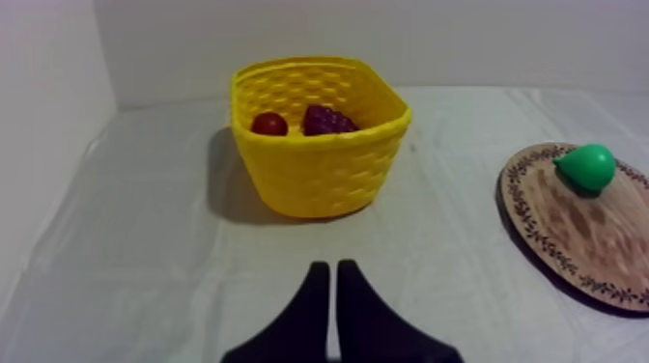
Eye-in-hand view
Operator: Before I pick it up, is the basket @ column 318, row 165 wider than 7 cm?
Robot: yes
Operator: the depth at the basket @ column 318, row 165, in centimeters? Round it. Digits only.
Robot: 35
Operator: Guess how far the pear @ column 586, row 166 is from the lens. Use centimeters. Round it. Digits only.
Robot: 40
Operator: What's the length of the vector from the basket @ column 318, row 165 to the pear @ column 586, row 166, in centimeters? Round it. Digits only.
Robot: 35
